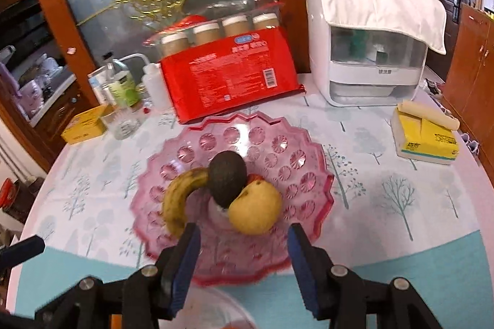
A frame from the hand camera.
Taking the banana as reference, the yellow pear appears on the right side in the photo.
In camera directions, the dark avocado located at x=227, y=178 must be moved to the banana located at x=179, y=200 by 68 mm left, 30 mm down and 5 mm back.
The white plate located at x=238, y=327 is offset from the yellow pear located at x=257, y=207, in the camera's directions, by 23 mm left, 152 mm down and 34 mm back.
